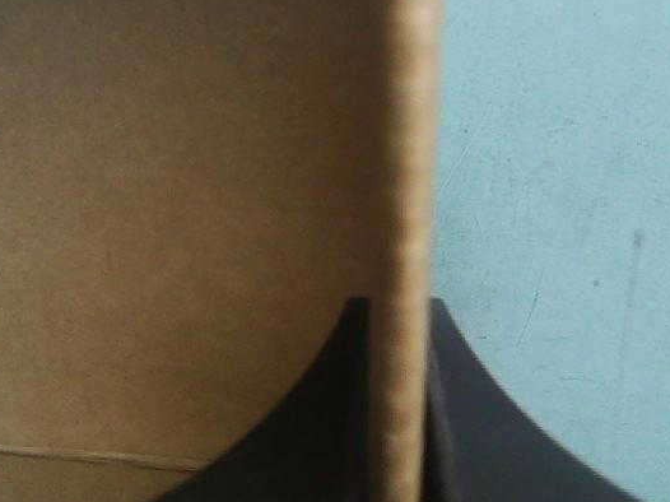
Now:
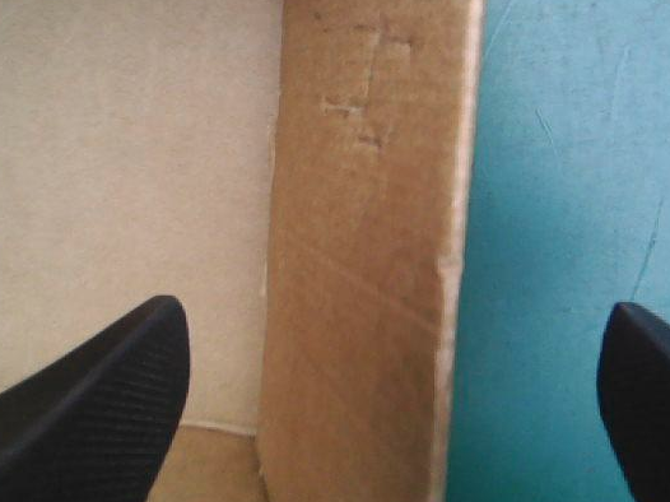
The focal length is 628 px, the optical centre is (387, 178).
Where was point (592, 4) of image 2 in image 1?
[508, 159]
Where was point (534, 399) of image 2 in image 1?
hidden
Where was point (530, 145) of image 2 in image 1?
[469, 233]
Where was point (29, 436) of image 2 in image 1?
on the gripper
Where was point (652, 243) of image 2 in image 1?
[535, 300]
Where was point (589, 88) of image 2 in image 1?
[504, 205]
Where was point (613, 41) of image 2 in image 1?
[518, 181]
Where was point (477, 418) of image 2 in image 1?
hidden
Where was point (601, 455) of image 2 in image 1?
hidden
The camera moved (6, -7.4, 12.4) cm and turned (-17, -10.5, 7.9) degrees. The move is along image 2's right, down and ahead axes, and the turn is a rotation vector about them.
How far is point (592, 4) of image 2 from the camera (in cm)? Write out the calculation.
In image 1: (508, 159)
Lens distortion: small
With the camera's turn undone = (508, 159) rotated by (17, 10.5, -7.9) degrees = (627, -69)
Disparity in y = -69 - 4 = -73 px
Pixels from centre = -69 - 178 = -247 px
Depth = (focal length * move down - pixels from centre * move ahead) / disparity = (628 * (-7.4) - (-247) * 12.4) / (-73) = (-4647.2 - (-3062.8)) / (-73) = -1584.4 / (-73) = 21.7 cm
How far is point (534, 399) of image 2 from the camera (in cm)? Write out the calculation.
In image 1: hidden, so can't triangulate
Depth ~ 22.4 cm
